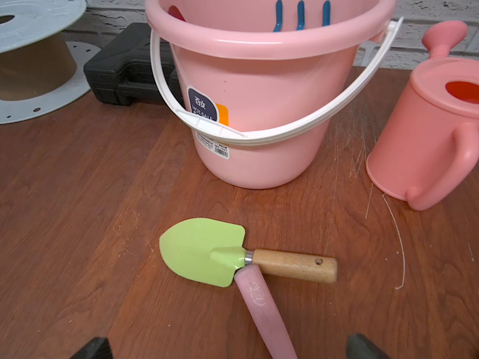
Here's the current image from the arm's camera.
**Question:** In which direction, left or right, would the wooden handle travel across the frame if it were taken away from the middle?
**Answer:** right

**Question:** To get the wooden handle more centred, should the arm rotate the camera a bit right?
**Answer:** yes

